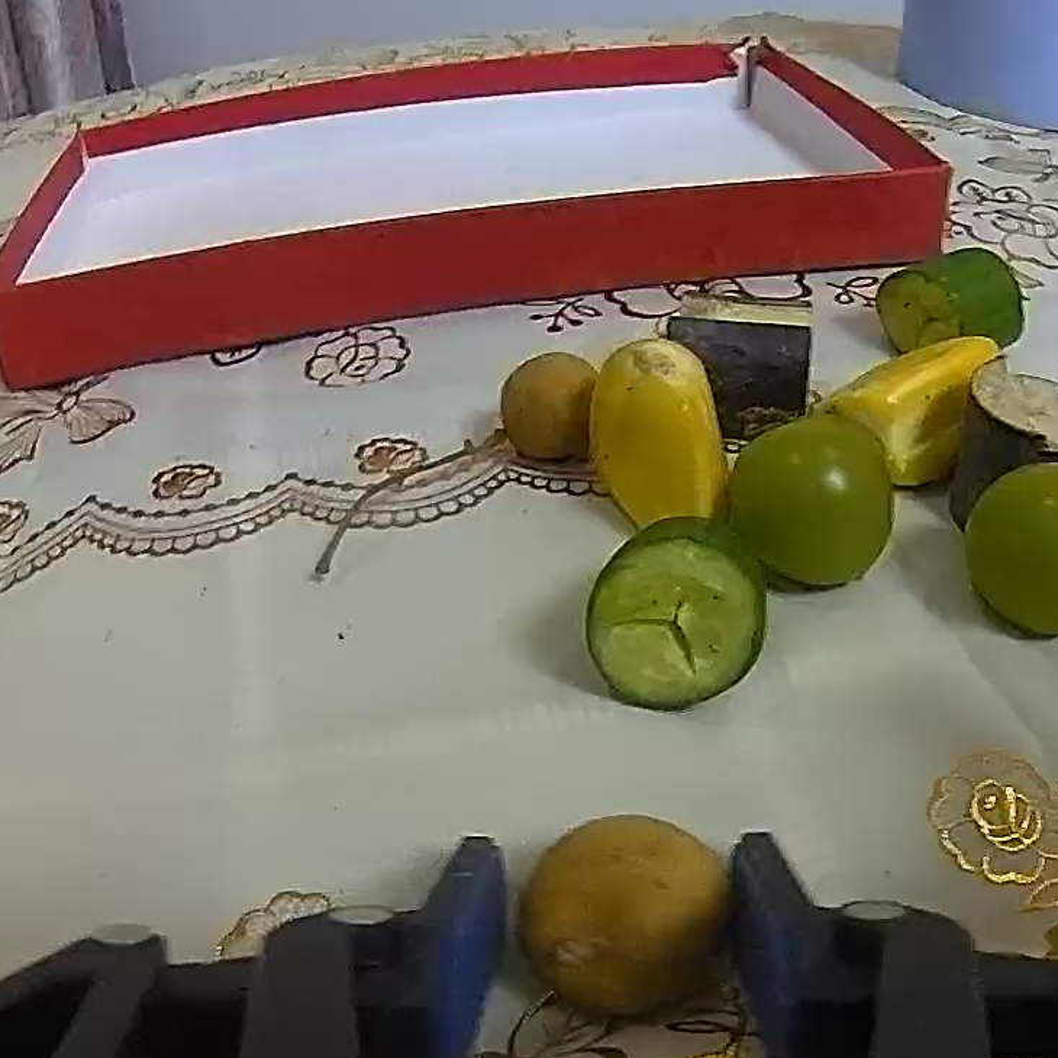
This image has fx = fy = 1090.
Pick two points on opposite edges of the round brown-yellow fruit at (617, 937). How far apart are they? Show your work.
Real size: about 2.8 cm
Endpoints: (603, 1012), (642, 816)
Size in pixels = sqrt((642 - 603)^2 + (1012 - 816)^2) = 200 px
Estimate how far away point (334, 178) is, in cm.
41.2
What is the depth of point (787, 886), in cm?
12.4
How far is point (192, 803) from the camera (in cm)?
18.1
